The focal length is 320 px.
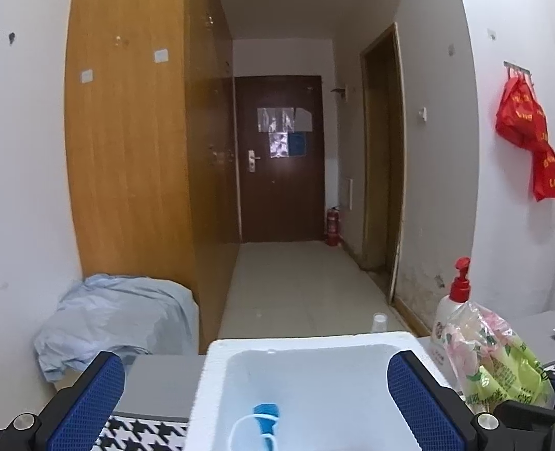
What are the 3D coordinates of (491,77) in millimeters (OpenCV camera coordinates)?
(996, -712, 1123)

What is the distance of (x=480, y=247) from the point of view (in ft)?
4.250

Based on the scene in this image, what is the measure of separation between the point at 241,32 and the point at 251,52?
30.1 cm

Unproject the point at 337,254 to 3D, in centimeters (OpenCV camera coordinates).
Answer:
(65.7, 30.8, 342.0)

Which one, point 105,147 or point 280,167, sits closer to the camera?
point 105,147

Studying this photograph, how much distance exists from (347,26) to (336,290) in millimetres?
2645

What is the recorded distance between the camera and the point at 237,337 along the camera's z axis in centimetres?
187.4

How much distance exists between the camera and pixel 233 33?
325.9 centimetres

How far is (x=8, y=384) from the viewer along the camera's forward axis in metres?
0.683

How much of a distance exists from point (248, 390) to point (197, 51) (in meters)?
1.630

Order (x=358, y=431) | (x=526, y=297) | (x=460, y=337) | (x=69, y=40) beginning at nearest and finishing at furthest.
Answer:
(x=460, y=337), (x=358, y=431), (x=69, y=40), (x=526, y=297)

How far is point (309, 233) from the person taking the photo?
3.977m

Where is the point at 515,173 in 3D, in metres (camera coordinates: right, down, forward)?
(1.153, -0.287, 1.221)

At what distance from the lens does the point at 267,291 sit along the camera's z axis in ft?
8.317

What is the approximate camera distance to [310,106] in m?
3.664

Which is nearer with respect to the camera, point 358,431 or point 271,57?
point 358,431

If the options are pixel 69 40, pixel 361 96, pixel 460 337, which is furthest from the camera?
pixel 361 96

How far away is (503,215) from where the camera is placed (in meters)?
1.263

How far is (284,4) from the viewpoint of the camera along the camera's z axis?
8.301 ft

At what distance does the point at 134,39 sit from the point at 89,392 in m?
1.473

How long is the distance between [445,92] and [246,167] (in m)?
2.680

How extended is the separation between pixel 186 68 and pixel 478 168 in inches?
52.98

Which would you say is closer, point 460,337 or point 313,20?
point 460,337
